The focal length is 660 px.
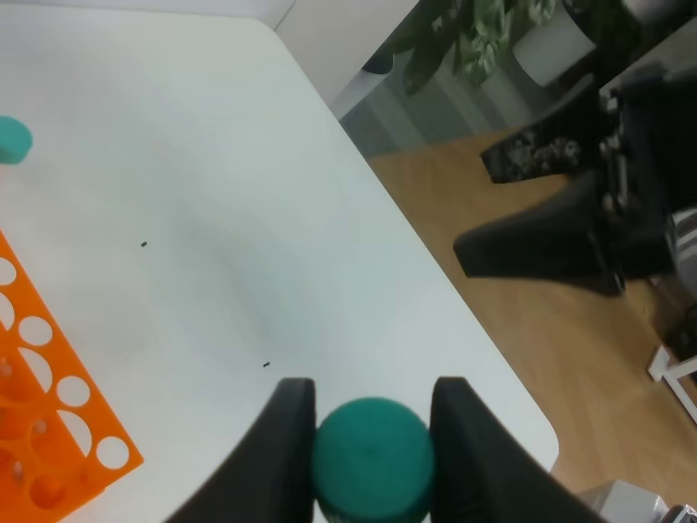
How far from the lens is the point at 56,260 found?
1.100ft

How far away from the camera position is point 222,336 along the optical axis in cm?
37.1

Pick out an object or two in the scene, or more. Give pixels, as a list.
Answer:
- teal-green cap [373, 465]

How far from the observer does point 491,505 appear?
80mm

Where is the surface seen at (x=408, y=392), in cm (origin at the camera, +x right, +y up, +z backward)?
(3.7, -8.7, -45.0)

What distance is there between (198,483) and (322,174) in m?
0.270

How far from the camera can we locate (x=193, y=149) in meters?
0.437

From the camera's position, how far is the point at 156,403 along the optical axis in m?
0.326

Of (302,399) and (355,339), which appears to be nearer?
(302,399)

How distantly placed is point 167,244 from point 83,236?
0.153ft

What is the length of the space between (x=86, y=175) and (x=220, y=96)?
0.143 meters

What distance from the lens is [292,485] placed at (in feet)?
0.303

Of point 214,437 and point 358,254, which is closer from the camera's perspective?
point 214,437

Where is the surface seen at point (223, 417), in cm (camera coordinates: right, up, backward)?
(-6.8, -7.9, -34.2)

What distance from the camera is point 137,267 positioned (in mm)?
362

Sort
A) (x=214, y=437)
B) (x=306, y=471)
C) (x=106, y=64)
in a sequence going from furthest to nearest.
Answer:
(x=106, y=64)
(x=214, y=437)
(x=306, y=471)

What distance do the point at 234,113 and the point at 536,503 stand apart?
1.447 ft

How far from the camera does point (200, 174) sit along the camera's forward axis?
1.408ft
